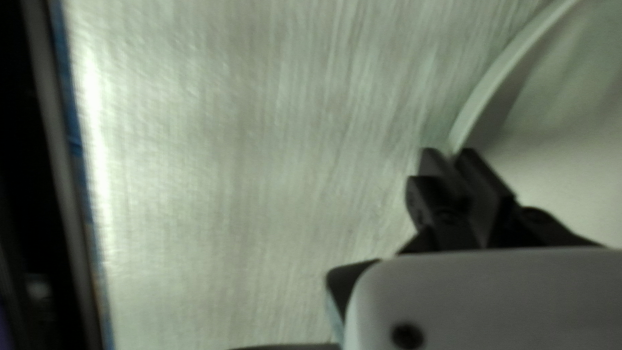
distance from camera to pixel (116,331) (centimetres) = 18.2
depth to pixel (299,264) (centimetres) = 18.3
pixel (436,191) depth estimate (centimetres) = 13.5
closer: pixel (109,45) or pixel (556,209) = pixel (109,45)
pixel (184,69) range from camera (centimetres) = 13.1
